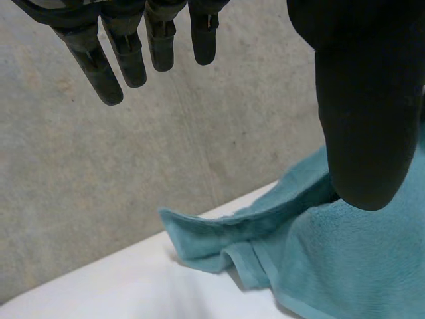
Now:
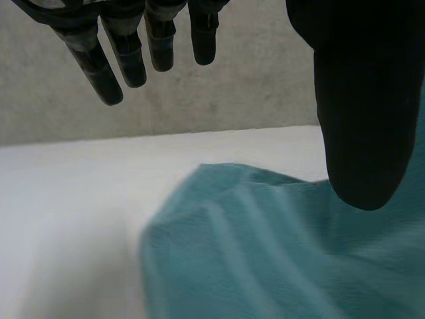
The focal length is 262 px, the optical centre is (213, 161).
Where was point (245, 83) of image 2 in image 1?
[298, 121]
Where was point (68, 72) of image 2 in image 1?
[140, 172]
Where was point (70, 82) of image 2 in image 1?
[143, 180]
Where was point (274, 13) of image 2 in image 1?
[305, 47]
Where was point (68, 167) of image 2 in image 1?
[168, 265]
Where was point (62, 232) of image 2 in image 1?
out of view
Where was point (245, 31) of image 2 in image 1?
[283, 75]
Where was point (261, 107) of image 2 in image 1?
[322, 138]
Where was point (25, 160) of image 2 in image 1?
[128, 267]
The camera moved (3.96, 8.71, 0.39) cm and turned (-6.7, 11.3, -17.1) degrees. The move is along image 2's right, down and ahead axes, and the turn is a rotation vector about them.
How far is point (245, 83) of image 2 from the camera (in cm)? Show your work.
In image 1: (298, 121)
Lens distortion: small
Corrected for the turn = (298, 121) rotated by (6.7, -11.3, 17.1) degrees = (258, 111)
Shift in y = 111 − 83 = 28 px
Pixels from centre = 111 − 161 = -50 px
Depth = (focal length × move down − pixels from centre × move ahead) / shift = (262 × 8.71 − (-50) × 0.39) / 28 = (2282.02 − (-19.5)) / 28 = 2301.52 / 28 = 82.2 cm
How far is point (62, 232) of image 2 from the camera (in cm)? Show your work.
In image 1: out of view, so can't triangulate
Estimated depth ≈ 31.2 cm
